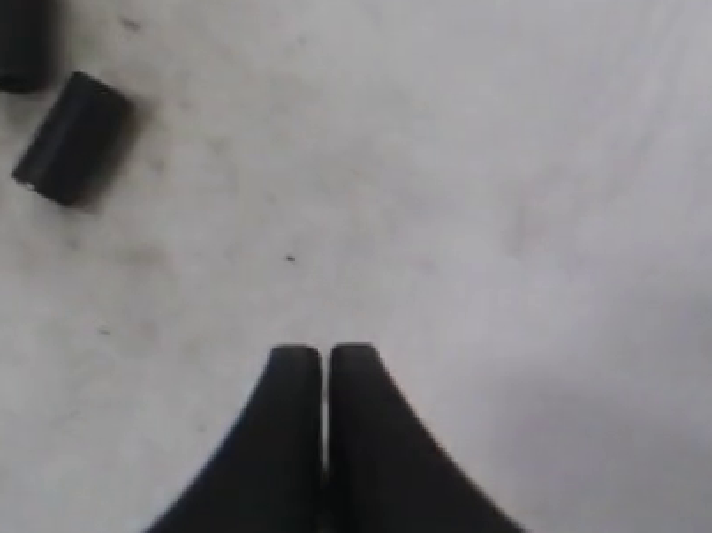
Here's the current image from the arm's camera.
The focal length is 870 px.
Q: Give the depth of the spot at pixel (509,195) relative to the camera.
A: about 22.0 centimeters
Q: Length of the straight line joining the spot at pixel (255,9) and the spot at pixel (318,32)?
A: about 2.0 centimeters
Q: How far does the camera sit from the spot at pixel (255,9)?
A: about 23.5 centimeters
